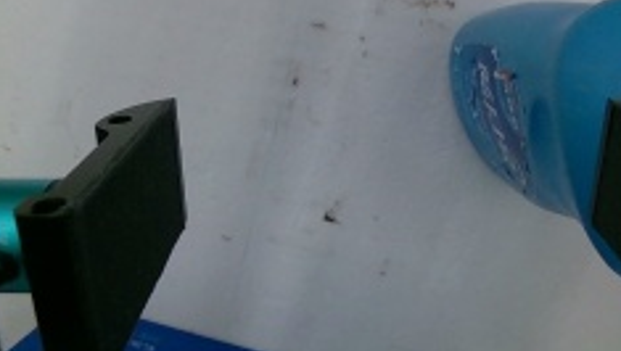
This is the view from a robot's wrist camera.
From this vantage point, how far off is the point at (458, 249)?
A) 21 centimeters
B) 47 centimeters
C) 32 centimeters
C
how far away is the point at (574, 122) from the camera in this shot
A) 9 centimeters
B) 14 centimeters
B
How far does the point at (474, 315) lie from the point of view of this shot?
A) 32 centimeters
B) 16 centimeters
A
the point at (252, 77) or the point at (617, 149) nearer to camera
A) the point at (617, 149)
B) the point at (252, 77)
A
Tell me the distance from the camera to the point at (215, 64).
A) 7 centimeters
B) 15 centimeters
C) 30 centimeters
C
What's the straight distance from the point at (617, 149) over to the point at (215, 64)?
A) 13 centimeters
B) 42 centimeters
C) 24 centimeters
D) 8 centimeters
C
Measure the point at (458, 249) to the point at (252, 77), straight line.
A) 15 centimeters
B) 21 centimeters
A
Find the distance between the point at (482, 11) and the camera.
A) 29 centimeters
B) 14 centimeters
A
